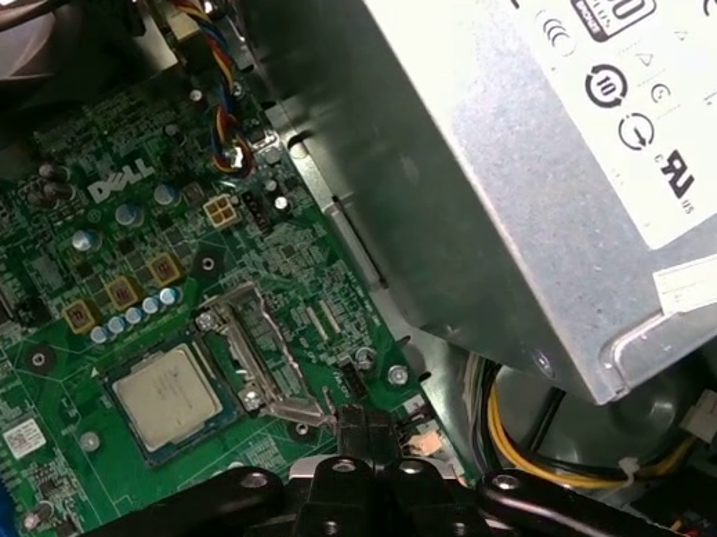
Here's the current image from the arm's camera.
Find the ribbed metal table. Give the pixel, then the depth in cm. No ribbed metal table visible
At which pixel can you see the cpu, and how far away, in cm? (x=166, y=394), 21 centimetres
